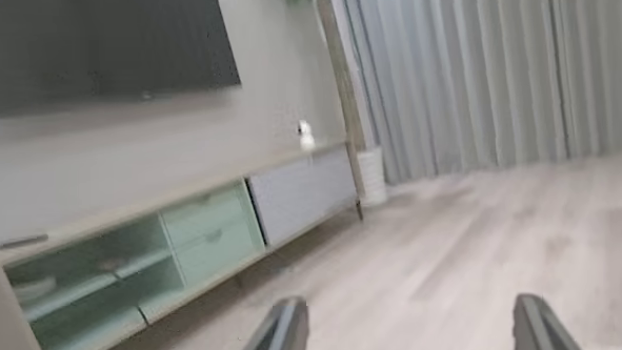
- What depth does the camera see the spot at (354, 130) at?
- 3.50 m
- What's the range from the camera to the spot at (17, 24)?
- 1.92 m
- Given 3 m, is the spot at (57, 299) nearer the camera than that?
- yes
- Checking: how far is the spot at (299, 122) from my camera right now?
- 3.32 m
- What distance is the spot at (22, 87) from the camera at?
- 1.90 m
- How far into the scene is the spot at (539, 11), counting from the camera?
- 3.45 m
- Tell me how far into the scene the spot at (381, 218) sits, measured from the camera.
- 3.12 m
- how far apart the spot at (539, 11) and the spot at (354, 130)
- 1.48 m
